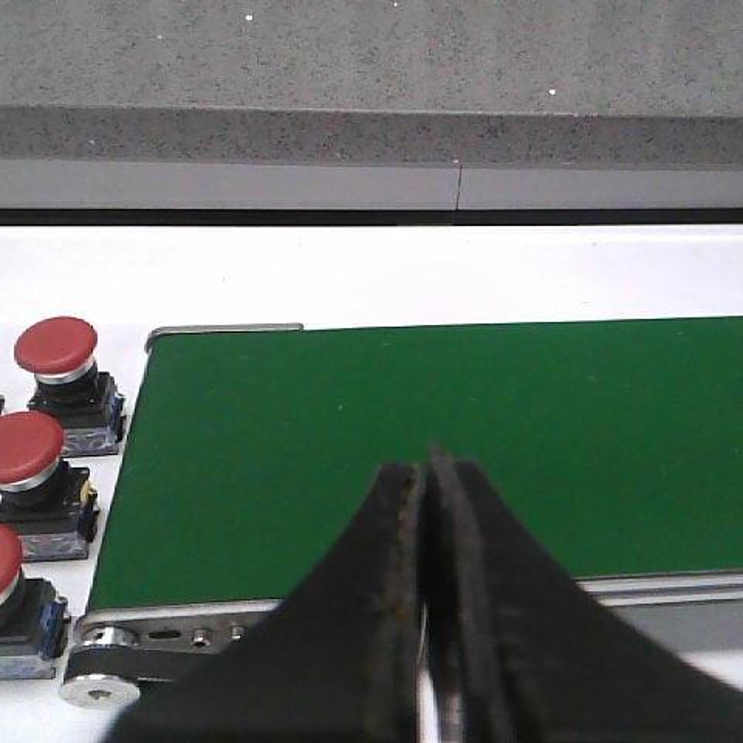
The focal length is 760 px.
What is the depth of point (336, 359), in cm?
38.4
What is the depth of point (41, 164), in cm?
53.5
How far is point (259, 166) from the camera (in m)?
0.546
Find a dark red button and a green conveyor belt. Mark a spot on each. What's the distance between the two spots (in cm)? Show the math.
Dark red button: pixel (58, 344), depth: about 37.3 cm
Green conveyor belt: pixel (708, 441), depth: about 35.4 cm
Difference in the image plane: about 31.4 cm
Depth difference = 37.3 - 35.4 = 1.9 cm
Straight-line distance = sqrt(difference in the image plane^2 + depth difference^2) = sqrt(31.4^2 + 1.9^2) = 31.5 cm
